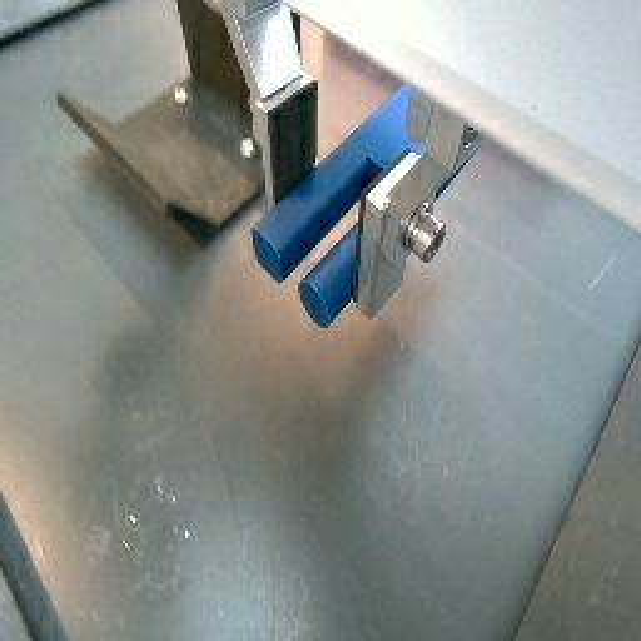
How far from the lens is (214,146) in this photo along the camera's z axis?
268mm

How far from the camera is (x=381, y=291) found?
12.5 centimetres

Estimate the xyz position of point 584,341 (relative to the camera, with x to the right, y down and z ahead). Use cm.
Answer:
(14.1, 0.8, 20.0)

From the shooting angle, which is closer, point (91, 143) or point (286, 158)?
point (286, 158)

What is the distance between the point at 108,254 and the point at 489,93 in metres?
0.23

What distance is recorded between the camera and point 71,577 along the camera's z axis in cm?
15.5

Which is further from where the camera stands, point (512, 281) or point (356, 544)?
point (512, 281)

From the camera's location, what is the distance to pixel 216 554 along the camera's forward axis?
158 millimetres

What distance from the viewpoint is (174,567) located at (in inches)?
6.13

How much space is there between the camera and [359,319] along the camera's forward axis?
209 millimetres

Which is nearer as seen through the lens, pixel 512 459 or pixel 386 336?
pixel 512 459

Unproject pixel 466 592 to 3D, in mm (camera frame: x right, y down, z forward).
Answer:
(60, 79, 150)

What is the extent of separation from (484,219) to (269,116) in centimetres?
16.8

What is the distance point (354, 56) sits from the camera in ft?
1.10

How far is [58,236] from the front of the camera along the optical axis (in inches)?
9.54

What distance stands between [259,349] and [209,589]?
0.09 meters

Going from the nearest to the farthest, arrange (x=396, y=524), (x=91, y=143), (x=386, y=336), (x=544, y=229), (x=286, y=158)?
1. (x=286, y=158)
2. (x=396, y=524)
3. (x=386, y=336)
4. (x=544, y=229)
5. (x=91, y=143)

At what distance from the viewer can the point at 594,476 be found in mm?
158

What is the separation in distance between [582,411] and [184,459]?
0.19 metres

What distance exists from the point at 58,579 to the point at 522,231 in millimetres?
271

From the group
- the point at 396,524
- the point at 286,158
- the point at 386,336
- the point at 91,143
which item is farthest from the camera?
the point at 91,143

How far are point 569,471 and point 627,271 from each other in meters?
0.11

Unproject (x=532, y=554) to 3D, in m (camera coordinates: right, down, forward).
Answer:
(0.088, 0.071, 0.155)
